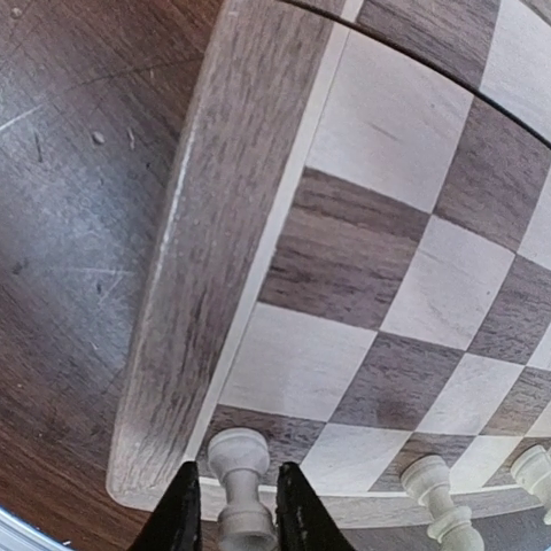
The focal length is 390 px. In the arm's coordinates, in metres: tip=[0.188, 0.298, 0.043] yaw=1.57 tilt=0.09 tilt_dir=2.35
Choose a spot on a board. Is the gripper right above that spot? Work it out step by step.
Board: pixel (400, 230)
Going straight down, the gripper lands at: (239, 481)
Error right in the picture ≈ 0.036 m
Error up in the picture ≈ 0.064 m
Picture right, in the arm's axes = (cos(yaw), sin(yaw)) = (cos(1.57), sin(1.57)) = (0.001, 1.000)
Picture up, in the arm's axes = (-sin(yaw), cos(yaw)) = (-1.000, 0.001)
Move = error right × picture right + error up × picture up = 0.036 × (0.001, 1.000) + 0.064 × (-1.000, 0.001) = (-0.064, 0.036) m
New position = tip + move = (0.188, 0.298) + (-0.064, 0.036) = (0.124, 0.334) m
Length of the move = √((-0.064)² + 0.036²) = 0.073 m
Lined up (within 0.02 m)? 0.073 ≥ 0.02, so no
